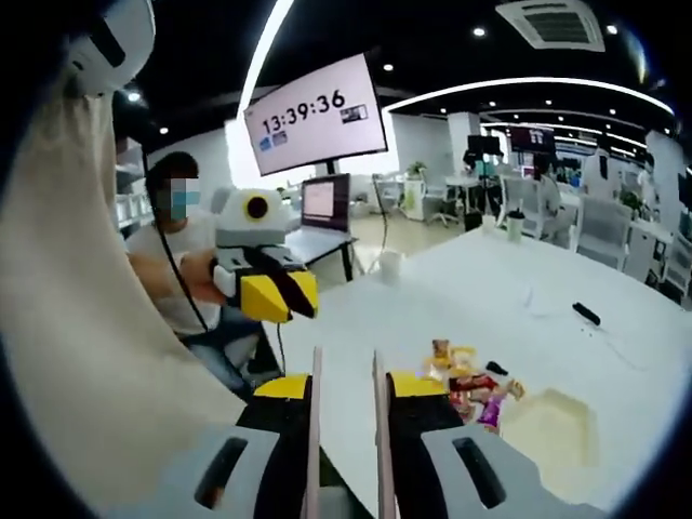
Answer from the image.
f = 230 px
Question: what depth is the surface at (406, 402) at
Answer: 7.8 centimeters.

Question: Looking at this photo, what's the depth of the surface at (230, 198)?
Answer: 20.1 centimeters.

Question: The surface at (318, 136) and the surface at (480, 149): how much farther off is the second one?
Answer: 232.5 centimeters.

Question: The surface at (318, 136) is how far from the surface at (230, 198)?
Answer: 62.4 centimeters.

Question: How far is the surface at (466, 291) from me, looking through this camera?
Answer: 60.7 centimeters.

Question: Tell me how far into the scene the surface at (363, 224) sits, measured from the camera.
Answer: 428.4 centimeters.

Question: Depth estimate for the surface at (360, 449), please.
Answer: 27.2 centimeters.

